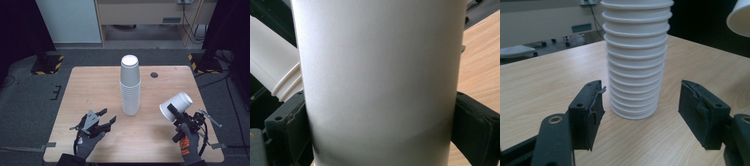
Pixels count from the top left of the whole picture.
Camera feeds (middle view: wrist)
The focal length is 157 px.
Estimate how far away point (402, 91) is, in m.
0.057
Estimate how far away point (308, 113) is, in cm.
7.5
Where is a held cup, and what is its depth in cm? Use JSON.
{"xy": [381, 83], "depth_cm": 5.5}
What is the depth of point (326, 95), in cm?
6.2
